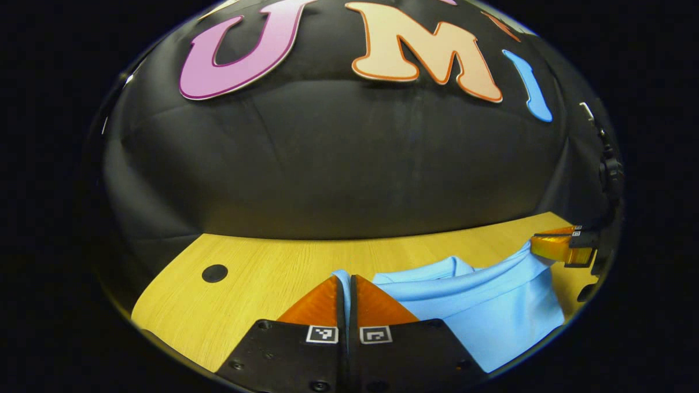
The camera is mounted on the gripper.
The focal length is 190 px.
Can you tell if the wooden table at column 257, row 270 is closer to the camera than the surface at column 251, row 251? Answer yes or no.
yes
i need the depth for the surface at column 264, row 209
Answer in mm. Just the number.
299
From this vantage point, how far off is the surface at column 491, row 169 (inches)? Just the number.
11.6
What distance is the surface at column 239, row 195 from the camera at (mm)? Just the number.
285
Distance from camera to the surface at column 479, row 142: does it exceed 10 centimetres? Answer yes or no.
yes
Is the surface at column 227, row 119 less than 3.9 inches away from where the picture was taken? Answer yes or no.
no
